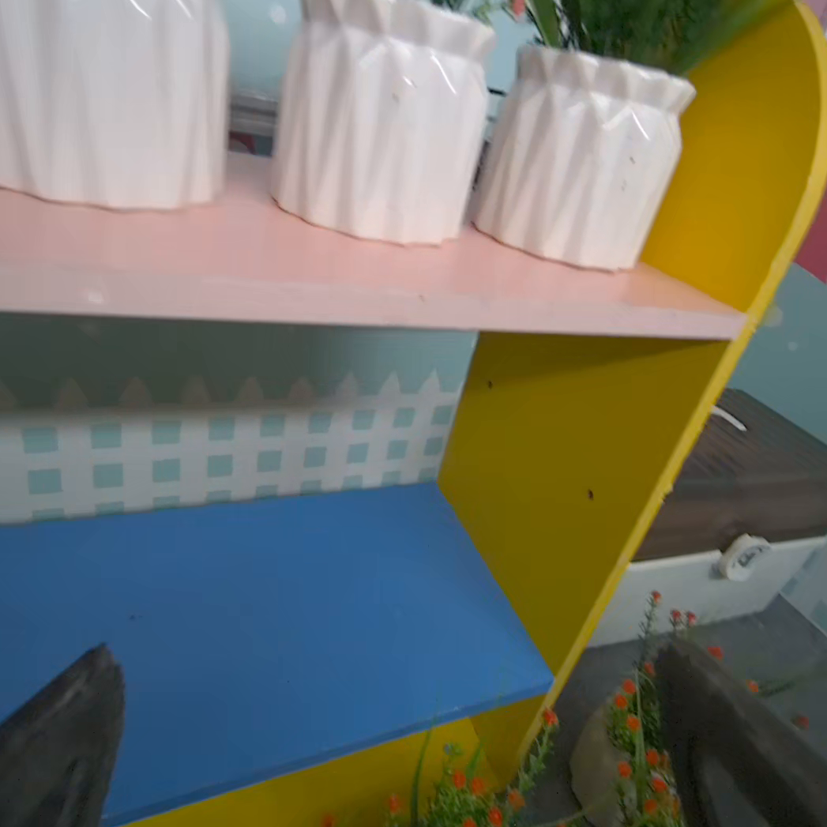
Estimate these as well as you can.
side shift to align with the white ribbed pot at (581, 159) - Right 85 millimetres.
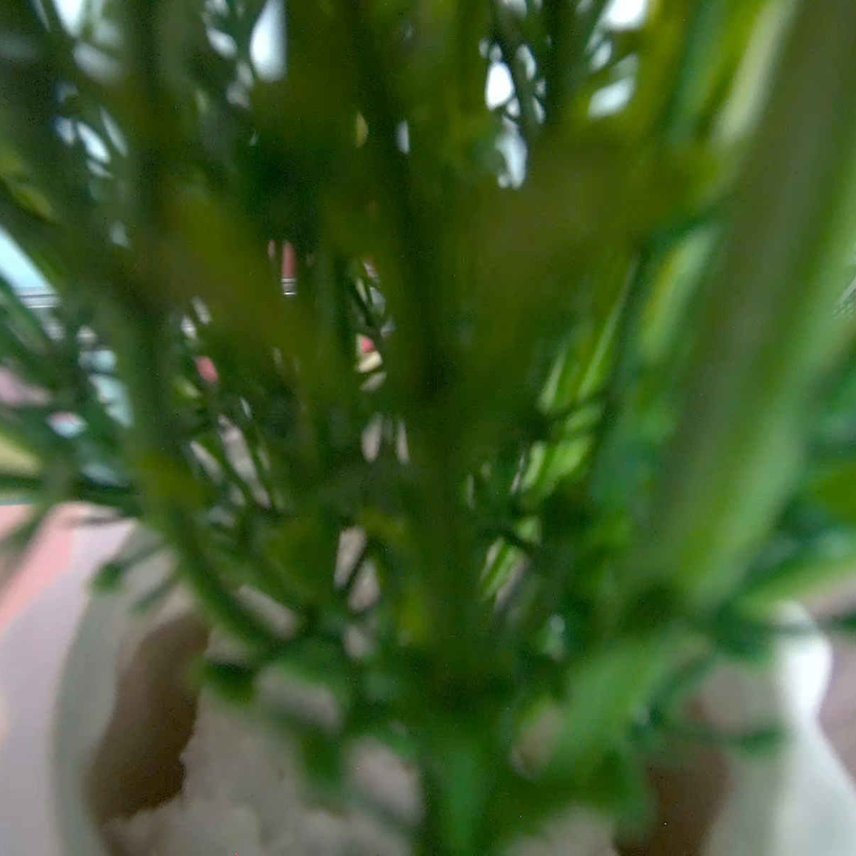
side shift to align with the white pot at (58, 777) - Left 45 millimetres.
